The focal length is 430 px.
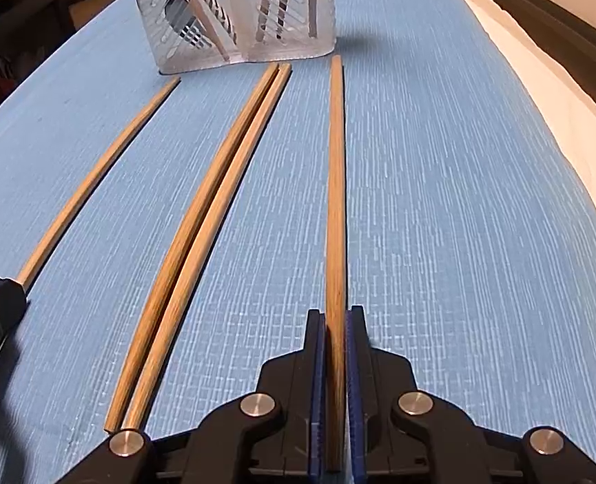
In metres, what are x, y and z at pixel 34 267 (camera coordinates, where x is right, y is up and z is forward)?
(-0.125, -0.013, 0.173)

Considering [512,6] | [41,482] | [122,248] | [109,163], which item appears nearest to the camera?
[41,482]

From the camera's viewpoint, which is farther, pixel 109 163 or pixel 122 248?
pixel 109 163

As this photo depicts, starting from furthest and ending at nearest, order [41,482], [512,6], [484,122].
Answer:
[512,6] > [484,122] > [41,482]

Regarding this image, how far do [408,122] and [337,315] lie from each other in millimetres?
119

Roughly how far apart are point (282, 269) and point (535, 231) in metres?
0.10

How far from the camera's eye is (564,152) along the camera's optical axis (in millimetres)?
174

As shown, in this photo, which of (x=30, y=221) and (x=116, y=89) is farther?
(x=116, y=89)

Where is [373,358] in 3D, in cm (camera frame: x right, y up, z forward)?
(1.8, -2.8, 9.7)

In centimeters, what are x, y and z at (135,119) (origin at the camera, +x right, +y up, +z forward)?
(-10.6, 7.7, 25.1)

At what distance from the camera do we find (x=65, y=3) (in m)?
0.80

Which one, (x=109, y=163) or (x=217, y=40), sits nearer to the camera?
(x=109, y=163)

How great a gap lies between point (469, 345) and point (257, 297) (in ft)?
0.24

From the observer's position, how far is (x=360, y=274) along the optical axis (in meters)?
0.15

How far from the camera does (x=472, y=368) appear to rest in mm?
115

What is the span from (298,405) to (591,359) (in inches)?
3.73

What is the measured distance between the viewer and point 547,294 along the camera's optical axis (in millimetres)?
126

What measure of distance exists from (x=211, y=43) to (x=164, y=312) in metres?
0.22

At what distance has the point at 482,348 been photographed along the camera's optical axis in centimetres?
11.8

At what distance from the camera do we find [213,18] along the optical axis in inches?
10.54

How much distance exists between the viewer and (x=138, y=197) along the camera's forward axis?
19.6 centimetres

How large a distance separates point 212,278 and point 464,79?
0.19 metres

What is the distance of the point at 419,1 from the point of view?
13.54 inches
